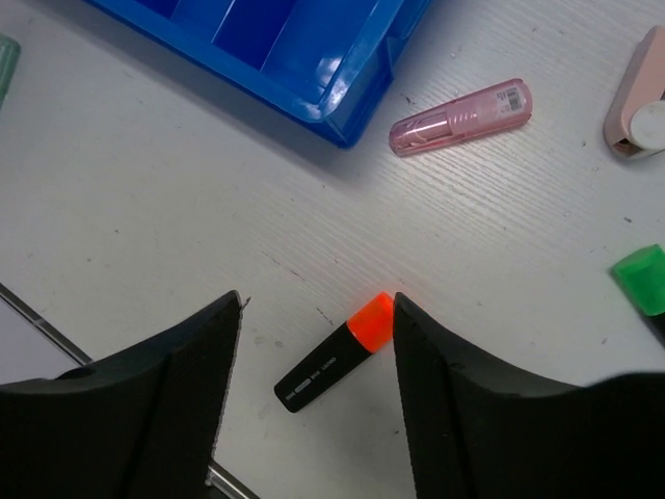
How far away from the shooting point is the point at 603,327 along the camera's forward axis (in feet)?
0.798

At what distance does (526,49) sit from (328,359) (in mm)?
230

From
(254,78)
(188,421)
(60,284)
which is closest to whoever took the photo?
(188,421)

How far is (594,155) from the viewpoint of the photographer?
24.0 centimetres

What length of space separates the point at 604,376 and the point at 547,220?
101mm

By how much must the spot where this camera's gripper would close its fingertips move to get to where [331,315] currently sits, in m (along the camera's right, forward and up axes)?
(0.006, 0.132, -0.025)

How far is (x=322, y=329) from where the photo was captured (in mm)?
283

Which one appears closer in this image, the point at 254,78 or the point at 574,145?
the point at 254,78

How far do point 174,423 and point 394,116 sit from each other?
0.762 ft

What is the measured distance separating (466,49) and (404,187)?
0.094m

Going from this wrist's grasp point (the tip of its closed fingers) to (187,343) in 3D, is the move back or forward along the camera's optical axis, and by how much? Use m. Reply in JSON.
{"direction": "back", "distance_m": 0.054}

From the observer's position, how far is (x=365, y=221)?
273 mm

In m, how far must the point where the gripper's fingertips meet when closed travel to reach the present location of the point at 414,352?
0.051

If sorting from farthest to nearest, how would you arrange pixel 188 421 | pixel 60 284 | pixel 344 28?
pixel 60 284 → pixel 344 28 → pixel 188 421

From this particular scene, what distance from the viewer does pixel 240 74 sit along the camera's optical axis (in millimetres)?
200

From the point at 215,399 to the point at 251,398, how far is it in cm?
19.3

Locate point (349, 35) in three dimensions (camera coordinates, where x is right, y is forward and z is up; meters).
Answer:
(0.011, 0.267, 0.145)

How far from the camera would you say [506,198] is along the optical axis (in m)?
0.253

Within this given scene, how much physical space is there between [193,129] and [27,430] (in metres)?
0.283

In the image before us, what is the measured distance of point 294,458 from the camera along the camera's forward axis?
292 mm

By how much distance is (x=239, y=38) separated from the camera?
24.3cm

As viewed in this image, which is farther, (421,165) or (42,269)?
(42,269)

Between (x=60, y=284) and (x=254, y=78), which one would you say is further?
(x=60, y=284)

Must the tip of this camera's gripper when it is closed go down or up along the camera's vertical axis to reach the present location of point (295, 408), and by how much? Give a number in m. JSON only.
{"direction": "down", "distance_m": 0.088}

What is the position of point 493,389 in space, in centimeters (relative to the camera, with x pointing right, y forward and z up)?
(2.6, 6.6, -2.2)

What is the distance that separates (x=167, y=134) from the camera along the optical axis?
304 mm

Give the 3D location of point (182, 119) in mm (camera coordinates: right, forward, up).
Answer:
(-112, 301, 101)
